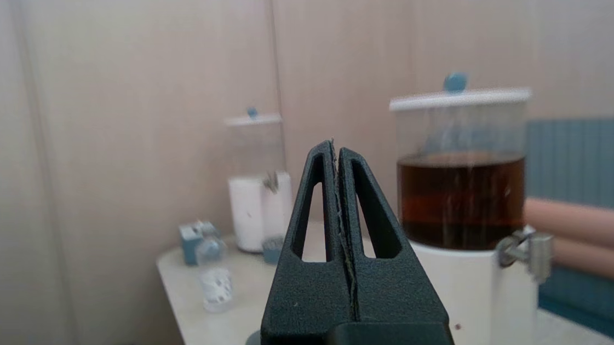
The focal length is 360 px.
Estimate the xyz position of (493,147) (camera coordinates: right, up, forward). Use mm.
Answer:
(247, 33, 475)

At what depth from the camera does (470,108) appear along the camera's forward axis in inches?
18.15

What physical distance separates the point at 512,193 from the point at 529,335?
0.194 meters

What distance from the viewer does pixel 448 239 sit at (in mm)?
481

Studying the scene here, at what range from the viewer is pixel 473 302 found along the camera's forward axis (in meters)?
0.461

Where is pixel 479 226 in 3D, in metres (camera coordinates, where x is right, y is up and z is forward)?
(0.225, -0.070, 0.467)

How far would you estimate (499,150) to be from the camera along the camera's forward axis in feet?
1.569

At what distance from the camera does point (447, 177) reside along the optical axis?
48.4cm

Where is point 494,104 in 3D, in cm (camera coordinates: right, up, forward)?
(24.0, 8.7, 45.9)

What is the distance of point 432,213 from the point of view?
0.503m

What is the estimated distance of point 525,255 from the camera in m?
0.448

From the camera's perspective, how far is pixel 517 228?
0.474m

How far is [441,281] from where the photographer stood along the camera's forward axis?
0.477m
